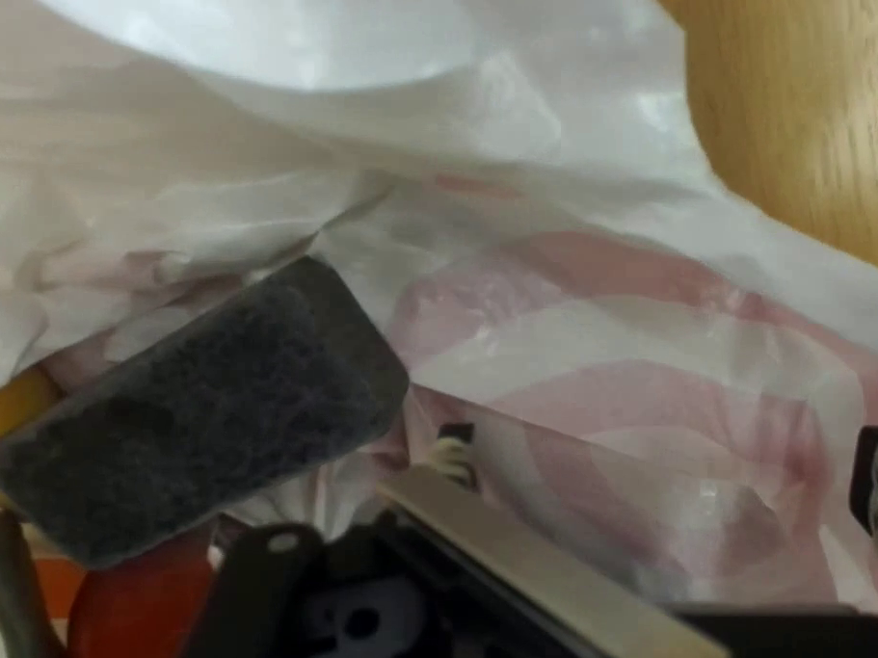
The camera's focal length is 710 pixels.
Question: how long the dark grey felt block at (202,413) in real life
Tell me briefly.
Answer: Looks like 11.8 cm.

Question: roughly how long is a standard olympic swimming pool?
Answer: An Olympic swimming pool is 50 metres long.

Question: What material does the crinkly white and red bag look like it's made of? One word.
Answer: Plastic

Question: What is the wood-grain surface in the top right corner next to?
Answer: It's next to the edge of the crumpled white bag.

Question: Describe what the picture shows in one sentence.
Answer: A close-up from a gripper camera of a dark grey block and a few colourful items on a crumpled white bag with red markings, with part of the gripper at the bottom.

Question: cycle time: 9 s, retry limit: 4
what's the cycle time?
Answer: 9 s

Question: will need to grip the dark grey felt block at (202,413), how wide is it
Tell me briefly.
Answer: Something like 4.9 cm.

